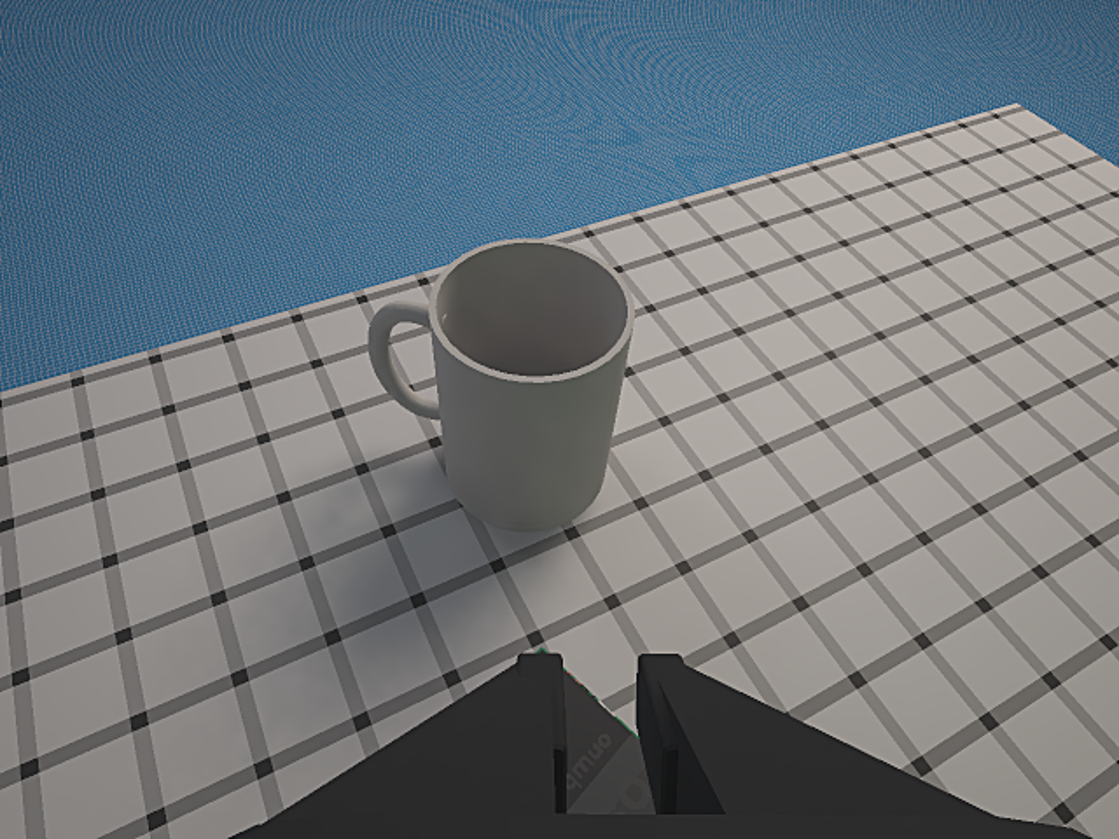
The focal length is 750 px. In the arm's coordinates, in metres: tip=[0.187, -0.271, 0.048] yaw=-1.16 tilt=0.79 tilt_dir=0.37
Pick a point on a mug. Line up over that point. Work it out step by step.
Mug: at (513, 422)
Where the gripper would land, going straight down: (562, 810)
Error right in the picture ≈ -0.019 m
Error up in the picture ≈ 0.144 m
Picture right, in the arm's axes = (cos(yaw), sin(yaw)) = (cos(-1.16), sin(-1.16)) = (0.399, -0.917)
Picture up, in the arm's axes = (-sin(yaw), cos(yaw)) = (0.917, 0.399)
Move = error right × picture right + error up × picture up = -0.019 × (0.399, -0.917) + 0.144 × (0.917, 0.399) = (0.124, 0.075) m
New position = tip + move = (0.187, -0.271) + (0.124, 0.075) = (0.311, -0.196) m
Distance to move = √(0.124² + 0.075²) = 0.145 m
Lined up already (within 0.02 m)? 0.145 ≥ 0.02, so no
